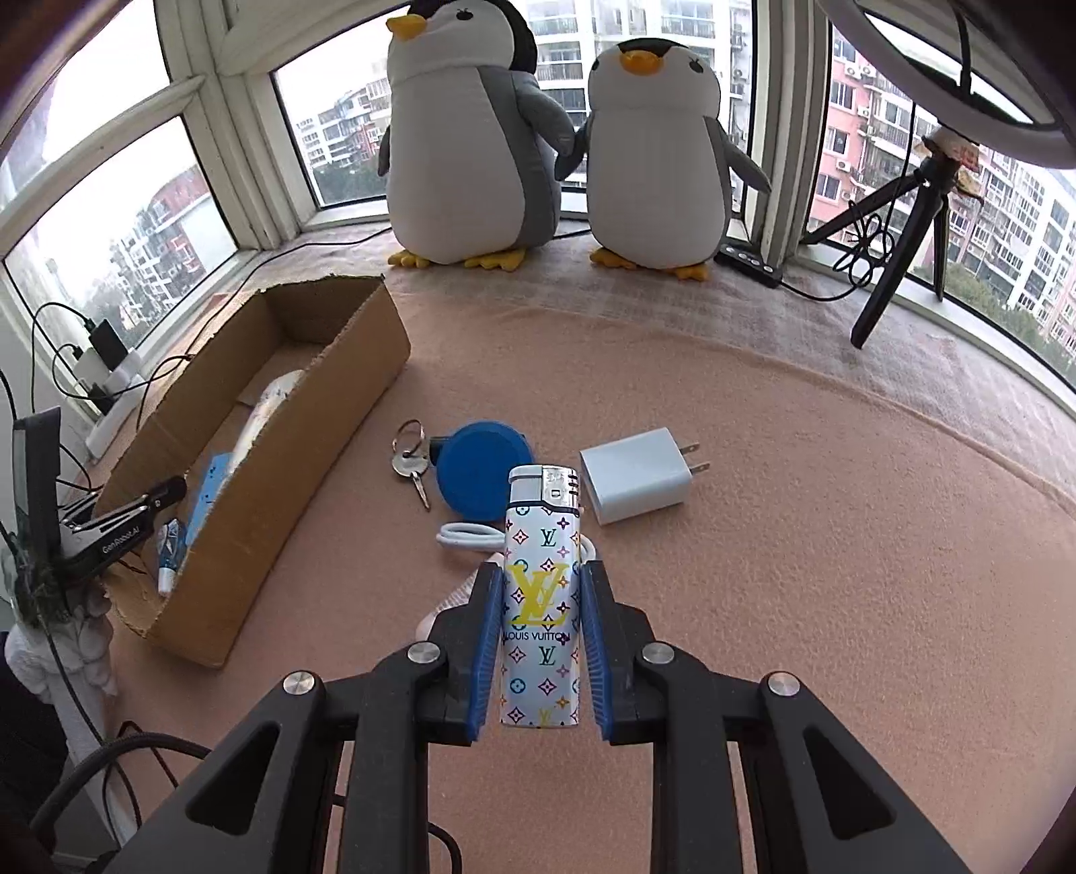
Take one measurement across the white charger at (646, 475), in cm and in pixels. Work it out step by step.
Real size ≈ 3.7 cm
Edges: (635, 435), (657, 509)
Size in pixels = √((657 - 635)² + (509 - 435)²) = 77 px
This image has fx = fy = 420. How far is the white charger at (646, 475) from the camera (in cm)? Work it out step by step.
Depth = focal length · real size / size in pixels = 420 · 3.7 / 77 = 20.2 cm
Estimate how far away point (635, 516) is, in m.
0.201
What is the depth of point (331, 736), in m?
0.061
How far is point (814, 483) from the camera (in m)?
0.198
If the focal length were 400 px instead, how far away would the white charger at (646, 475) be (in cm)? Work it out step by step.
Depth = focal length · real size / size in pixels = 400 · 3.7 / 77 = 19.2 cm
